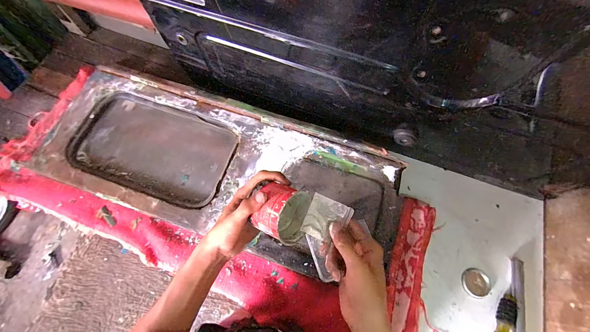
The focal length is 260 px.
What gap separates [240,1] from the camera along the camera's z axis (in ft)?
1.809

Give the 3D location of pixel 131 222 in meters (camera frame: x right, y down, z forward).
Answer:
(-0.447, 0.154, 0.707)

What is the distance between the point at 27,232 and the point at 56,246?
170mm

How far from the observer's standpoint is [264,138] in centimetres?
73.8

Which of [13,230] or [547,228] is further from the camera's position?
[13,230]

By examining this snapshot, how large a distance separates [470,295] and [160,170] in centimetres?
89.4

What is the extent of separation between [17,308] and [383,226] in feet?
5.959

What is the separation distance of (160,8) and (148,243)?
601mm

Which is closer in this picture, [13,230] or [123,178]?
[123,178]

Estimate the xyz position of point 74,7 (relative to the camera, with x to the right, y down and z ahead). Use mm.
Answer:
(-778, -559, 913)

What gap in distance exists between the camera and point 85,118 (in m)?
0.752

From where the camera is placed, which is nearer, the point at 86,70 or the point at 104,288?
the point at 86,70

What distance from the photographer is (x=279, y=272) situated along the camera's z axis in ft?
2.190

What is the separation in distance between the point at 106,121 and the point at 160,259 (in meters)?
0.436

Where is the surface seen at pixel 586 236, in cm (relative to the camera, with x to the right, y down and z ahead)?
(70.9, 17.2, 63.1)

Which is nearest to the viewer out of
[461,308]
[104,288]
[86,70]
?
[461,308]

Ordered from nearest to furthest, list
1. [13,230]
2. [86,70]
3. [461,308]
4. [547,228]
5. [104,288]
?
[461,308] < [547,228] < [86,70] < [104,288] < [13,230]

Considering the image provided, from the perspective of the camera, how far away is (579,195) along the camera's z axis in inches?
26.57

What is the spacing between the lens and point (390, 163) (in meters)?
0.708

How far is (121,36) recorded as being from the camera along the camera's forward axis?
41.23 inches

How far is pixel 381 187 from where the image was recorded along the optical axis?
2.303 ft

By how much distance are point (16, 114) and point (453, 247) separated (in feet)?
4.646

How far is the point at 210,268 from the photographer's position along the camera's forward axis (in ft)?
1.205
